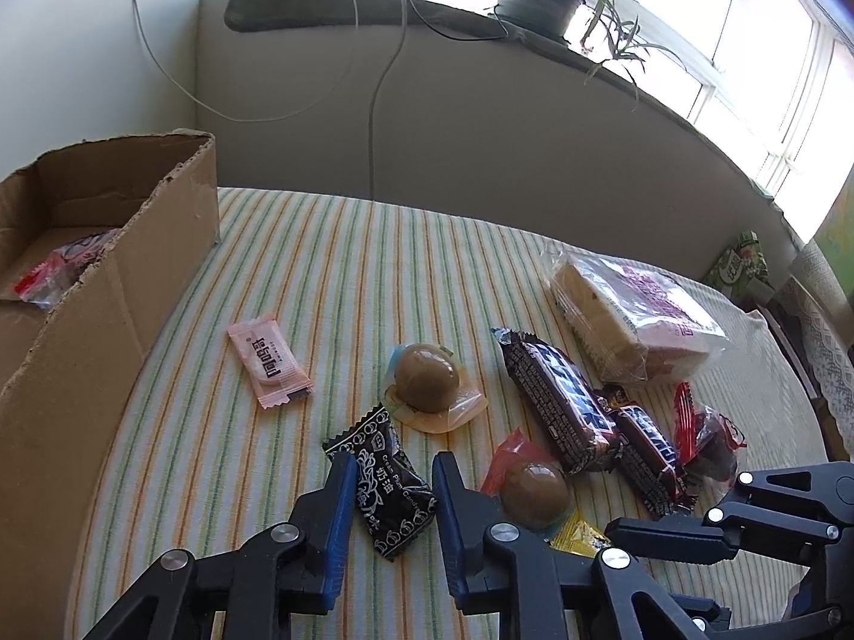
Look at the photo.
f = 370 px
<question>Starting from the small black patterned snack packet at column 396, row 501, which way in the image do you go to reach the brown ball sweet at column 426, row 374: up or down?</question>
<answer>Up</answer>
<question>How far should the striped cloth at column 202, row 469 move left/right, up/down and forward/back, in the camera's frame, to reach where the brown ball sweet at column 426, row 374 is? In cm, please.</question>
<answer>7.9 cm right, 3.3 cm up, 2.8 cm forward</answer>
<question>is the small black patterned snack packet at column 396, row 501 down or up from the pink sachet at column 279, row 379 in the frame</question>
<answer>Down</answer>
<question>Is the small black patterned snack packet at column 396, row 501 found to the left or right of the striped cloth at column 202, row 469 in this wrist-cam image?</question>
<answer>Right</answer>
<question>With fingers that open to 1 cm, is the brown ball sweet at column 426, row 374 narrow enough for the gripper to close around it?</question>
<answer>No</answer>
